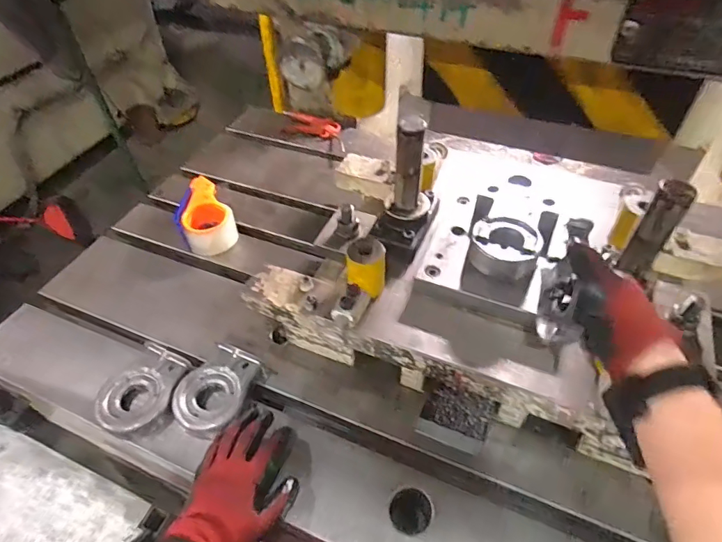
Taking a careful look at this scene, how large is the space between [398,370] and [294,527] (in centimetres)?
23.3

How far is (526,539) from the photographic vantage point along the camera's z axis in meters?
0.529

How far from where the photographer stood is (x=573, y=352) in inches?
22.11

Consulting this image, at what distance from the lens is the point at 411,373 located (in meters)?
0.636

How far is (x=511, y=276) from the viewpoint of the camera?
60.7cm

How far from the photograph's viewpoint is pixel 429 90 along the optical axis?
42.3cm

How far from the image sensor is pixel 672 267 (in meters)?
0.749

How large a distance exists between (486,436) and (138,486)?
1.309 metres

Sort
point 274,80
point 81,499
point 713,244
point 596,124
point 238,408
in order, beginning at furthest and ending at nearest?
point 274,80
point 81,499
point 713,244
point 238,408
point 596,124

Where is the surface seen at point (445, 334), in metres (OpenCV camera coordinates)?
(0.109, 0.083, 0.596)

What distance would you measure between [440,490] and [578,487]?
163 millimetres

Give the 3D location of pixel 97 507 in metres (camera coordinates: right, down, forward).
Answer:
(-0.525, 0.471, 0.913)

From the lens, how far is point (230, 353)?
0.669 metres

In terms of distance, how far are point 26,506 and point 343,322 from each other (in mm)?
808

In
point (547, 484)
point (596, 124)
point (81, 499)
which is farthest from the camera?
point (81, 499)

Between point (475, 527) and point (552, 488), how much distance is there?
103 mm

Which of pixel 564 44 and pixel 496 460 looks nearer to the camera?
pixel 564 44

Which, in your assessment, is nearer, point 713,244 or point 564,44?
point 564,44

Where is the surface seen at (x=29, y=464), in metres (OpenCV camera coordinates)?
(-0.696, 0.406, 0.961)

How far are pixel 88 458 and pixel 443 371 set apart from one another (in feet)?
5.007

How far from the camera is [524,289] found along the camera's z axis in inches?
23.74

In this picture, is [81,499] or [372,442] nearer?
[372,442]

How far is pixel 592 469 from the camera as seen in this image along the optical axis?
55.6 centimetres
